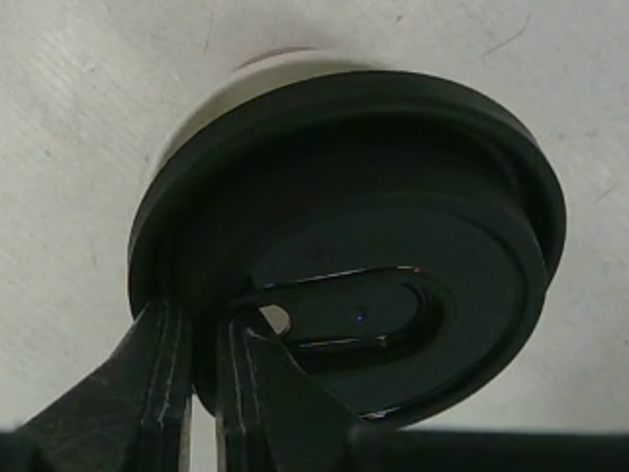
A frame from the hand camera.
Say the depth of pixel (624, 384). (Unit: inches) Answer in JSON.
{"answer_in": 12.9}
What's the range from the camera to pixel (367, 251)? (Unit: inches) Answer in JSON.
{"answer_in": 5.5}
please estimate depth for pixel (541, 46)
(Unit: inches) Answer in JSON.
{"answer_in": 10.6}
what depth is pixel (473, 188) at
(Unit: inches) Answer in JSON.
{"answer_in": 5.4}
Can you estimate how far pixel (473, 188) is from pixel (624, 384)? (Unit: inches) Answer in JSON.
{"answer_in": 8.7}
